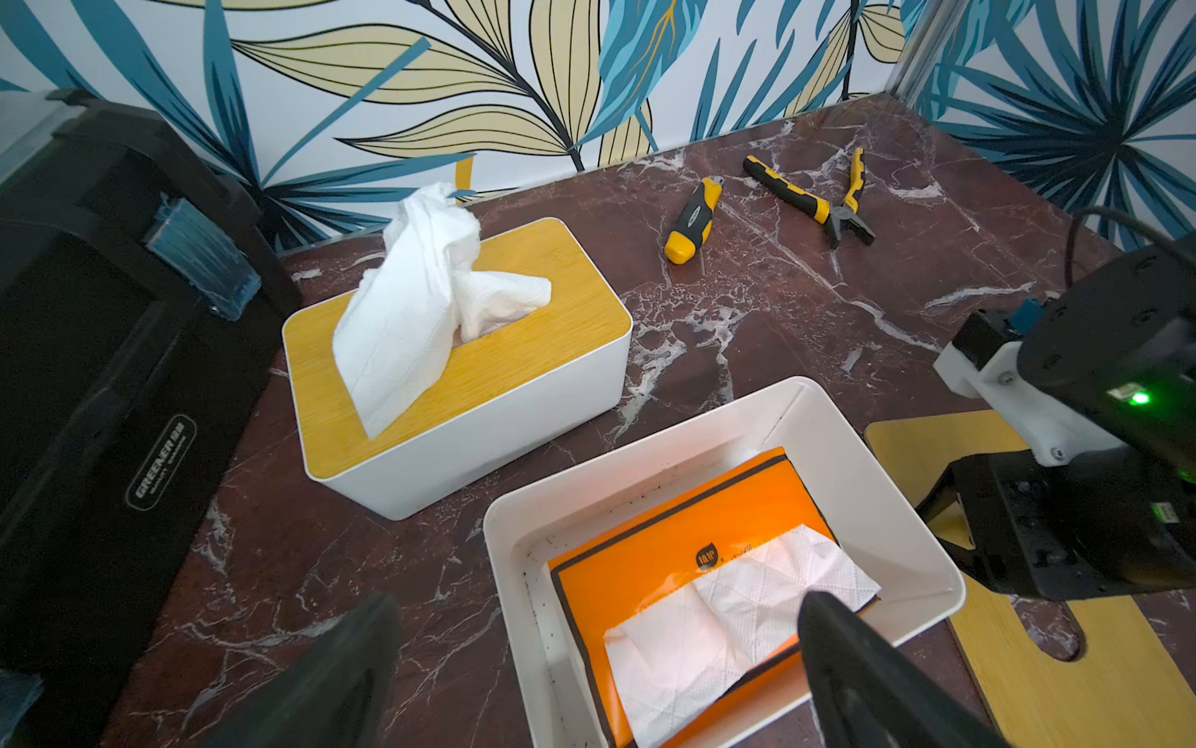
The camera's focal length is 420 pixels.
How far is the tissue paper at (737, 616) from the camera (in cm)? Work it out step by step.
Actual size ≈ 13.1 cm
Opposite edges: (619, 698), (839, 548)
Size in the image = √((839 − 619)² + (698 − 548)²) = 266 px
Depth = focal length × actual size / size in the image = 420 × 13.1 / 266 = 20.7 cm
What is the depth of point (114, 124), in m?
0.26
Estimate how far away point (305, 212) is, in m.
0.47
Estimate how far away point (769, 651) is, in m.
0.19
